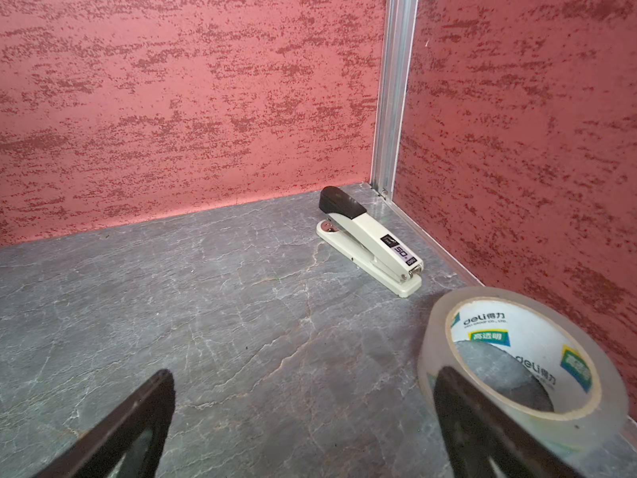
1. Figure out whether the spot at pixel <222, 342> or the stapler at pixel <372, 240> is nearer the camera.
spot at pixel <222, 342>
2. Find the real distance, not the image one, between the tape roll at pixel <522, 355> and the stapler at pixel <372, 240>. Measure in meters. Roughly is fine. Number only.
0.15
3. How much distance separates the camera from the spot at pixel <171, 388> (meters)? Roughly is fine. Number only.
0.09
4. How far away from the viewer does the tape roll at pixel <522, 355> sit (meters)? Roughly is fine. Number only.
0.22
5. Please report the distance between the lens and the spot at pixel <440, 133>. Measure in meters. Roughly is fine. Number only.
0.38
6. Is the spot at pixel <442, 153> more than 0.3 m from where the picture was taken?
yes
